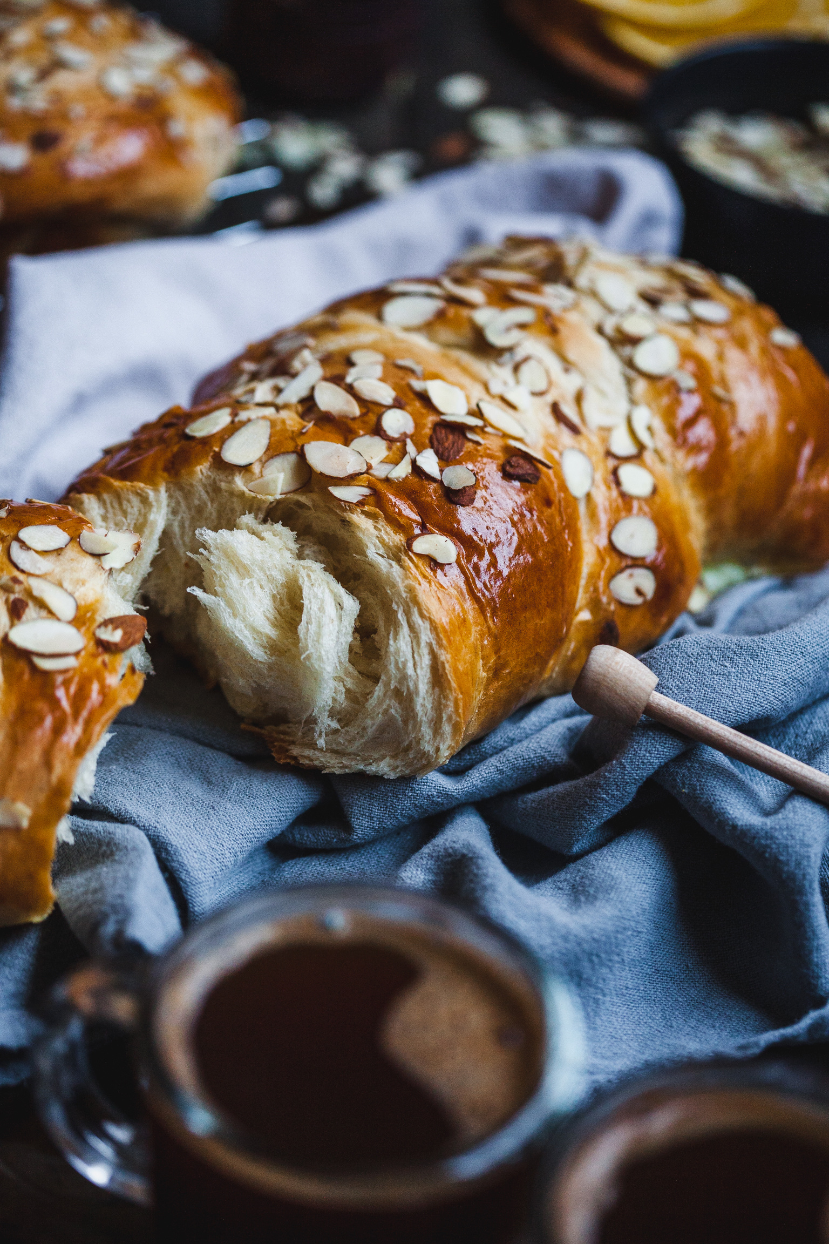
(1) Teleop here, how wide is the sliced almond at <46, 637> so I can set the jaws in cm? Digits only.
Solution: 1
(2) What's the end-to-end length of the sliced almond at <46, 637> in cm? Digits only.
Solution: 2
